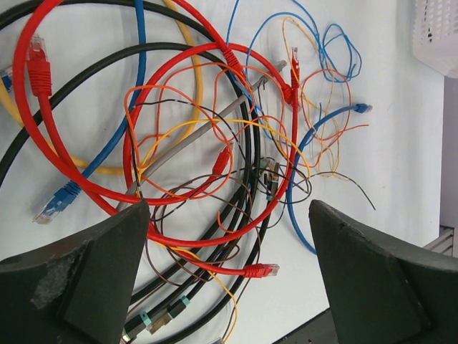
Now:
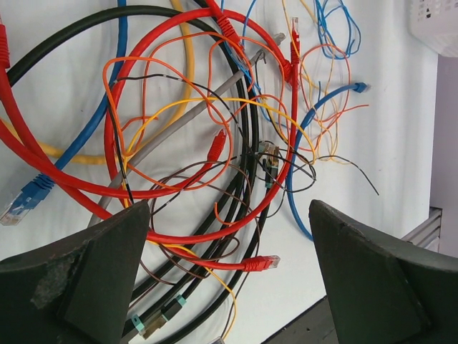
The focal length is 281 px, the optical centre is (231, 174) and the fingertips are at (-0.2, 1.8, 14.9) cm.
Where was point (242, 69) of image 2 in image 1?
[245, 93]
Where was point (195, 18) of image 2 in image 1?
[204, 51]
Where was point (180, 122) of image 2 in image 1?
[189, 140]
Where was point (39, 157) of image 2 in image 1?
[69, 167]
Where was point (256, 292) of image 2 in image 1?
[257, 300]
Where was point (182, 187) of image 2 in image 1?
[188, 196]
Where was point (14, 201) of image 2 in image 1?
[48, 203]
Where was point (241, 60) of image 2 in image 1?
[244, 86]
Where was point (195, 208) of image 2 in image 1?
[200, 217]
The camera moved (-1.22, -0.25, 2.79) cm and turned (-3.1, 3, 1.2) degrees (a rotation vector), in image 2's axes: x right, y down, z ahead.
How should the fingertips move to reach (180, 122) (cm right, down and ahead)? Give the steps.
In image 1: (189, 140)
Lens distortion: small
Without the rotation = (189, 140) rotated by (3.1, -3, -1.2) degrees = (173, 125)
Disparity in x = 173 − 180 = -7 px, too small to triangulate
Depth ≈ 20.5 cm
Right of the camera = (x − centre x) × depth ÷ focal length = (180 − 231) × 20.5 ÷ 281 = -3.7 cm
Down from the camera = (y − centre y) × depth ÷ focal length = (122 − 174) × 20.5 ÷ 281 = -3.8 cm
From the fingertips = (right, down, depth) − fingertips = (-3.7, -3.8, 20.5) − (-0.2, 1.8, 14.9) = (-3.5, -5.6, 5.6) cm
Between the fingers? no
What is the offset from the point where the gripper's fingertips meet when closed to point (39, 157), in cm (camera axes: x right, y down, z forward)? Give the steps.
In image 1: (69, 167)
Lens distortion: small, but the parallax is too slight for a reliable depth
Depth ≈ 15.1 cm
Right of the camera ≈ -10.5 cm
Down from the camera ≈ -0.9 cm
From the fingertips = (right, down, depth) − fingertips = (-10.5, -0.9, 15.1) − (-0.2, 1.8, 14.9) = (-10.3, -2.7, 0.2) cm
Between the fingers? no
